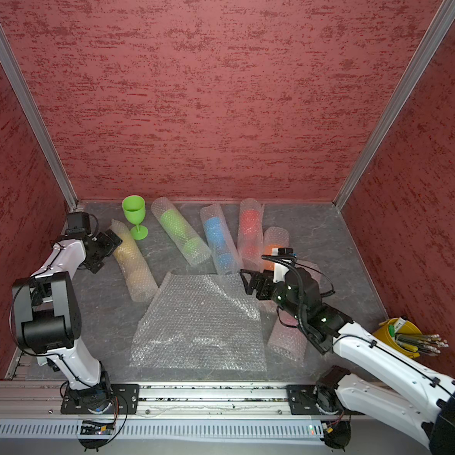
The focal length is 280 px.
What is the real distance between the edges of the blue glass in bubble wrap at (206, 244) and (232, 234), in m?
0.104
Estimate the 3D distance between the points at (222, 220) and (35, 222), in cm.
67.7
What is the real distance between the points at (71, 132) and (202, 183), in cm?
53.1
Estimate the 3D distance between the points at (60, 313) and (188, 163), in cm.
76.5
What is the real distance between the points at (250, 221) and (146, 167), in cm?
46.2
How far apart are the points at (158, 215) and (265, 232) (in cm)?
42.1
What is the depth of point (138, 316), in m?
0.908
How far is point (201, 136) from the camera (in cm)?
100.4
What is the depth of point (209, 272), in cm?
101.6
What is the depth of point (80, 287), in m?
0.971
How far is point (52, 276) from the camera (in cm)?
51.0
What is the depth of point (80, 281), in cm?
99.4
